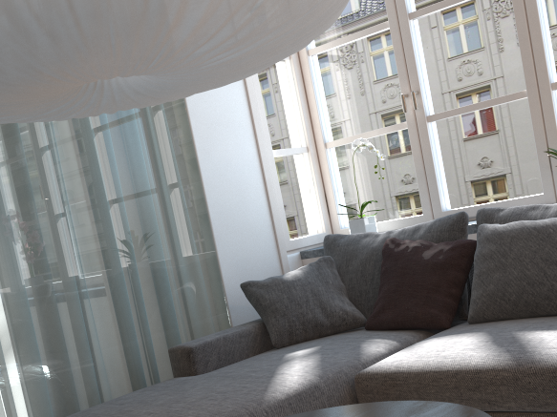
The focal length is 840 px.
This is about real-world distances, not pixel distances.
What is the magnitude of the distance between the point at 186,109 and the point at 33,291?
1.28 metres

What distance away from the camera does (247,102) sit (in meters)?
4.60

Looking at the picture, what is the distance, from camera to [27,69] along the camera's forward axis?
6.68 feet

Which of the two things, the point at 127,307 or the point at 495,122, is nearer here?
the point at 127,307

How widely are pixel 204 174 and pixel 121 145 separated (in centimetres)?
51

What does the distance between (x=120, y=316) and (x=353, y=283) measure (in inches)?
43.0

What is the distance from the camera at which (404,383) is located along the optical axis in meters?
2.89

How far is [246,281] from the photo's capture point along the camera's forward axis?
4383mm

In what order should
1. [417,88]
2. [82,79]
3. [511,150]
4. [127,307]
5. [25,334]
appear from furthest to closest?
[511,150] > [417,88] > [127,307] > [25,334] > [82,79]

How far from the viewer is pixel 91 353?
3617mm

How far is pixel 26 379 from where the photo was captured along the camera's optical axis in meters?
3.37

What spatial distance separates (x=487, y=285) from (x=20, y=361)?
1901 mm

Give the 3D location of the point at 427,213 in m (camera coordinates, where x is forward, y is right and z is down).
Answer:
(4.52, 0.80, 0.03)

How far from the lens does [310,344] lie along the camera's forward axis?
144 inches

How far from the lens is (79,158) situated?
375 cm

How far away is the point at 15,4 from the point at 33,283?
6.15ft

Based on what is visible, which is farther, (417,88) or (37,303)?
(417,88)

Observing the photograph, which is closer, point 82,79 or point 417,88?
point 82,79

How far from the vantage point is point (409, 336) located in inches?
137

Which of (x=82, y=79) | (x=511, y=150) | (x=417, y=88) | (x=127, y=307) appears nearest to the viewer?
(x=82, y=79)

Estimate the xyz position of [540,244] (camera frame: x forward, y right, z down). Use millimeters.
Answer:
(3286, 1025, 142)

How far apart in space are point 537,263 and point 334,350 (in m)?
0.87

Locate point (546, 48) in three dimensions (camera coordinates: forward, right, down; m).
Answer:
(20.55, 6.41, -3.80)
